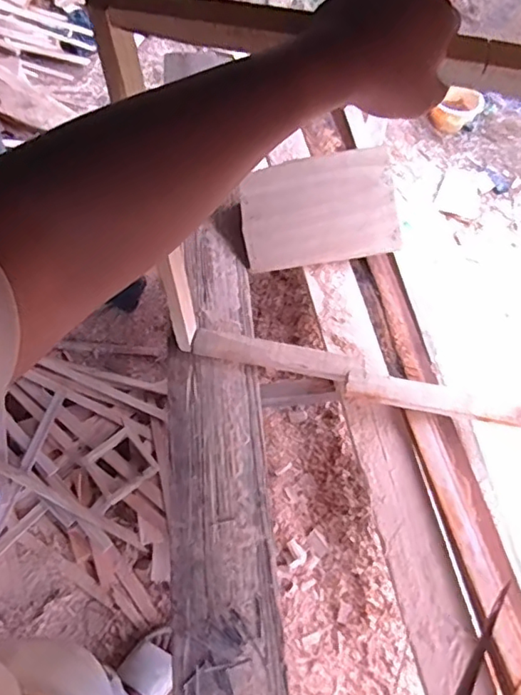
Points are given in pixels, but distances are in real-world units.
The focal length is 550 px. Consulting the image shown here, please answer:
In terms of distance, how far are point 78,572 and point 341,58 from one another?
1.332m

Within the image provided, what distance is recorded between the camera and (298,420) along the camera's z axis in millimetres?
1287

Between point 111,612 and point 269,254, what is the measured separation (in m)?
0.939

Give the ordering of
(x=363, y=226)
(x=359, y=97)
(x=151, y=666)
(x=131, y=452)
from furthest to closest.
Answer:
(x=131, y=452) > (x=151, y=666) > (x=363, y=226) > (x=359, y=97)

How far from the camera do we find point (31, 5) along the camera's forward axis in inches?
77.60

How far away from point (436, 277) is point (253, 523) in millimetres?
1593

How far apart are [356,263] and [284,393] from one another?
0.955ft

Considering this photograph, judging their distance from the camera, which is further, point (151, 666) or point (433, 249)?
point (433, 249)

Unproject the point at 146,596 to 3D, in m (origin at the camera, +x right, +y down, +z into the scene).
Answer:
(-0.275, 0.600, 1.327)

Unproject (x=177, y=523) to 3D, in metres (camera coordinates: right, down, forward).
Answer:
(-0.123, 0.262, 0.819)

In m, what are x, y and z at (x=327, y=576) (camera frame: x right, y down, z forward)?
(0.144, 0.493, 1.185)

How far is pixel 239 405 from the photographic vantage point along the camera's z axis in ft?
2.971

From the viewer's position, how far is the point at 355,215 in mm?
1008

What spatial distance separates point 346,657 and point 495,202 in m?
1.987

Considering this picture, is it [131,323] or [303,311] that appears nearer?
[303,311]

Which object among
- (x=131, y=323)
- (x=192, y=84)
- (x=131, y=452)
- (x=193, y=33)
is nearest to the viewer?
(x=192, y=84)

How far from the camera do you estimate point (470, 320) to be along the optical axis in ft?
6.763

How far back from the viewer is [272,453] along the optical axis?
128.7 centimetres

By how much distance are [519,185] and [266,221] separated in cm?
186.3

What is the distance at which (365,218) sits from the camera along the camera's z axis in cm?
100.0

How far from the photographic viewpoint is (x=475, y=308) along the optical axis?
211.8 cm

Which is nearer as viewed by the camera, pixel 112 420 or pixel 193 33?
pixel 193 33

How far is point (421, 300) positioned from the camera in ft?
6.575
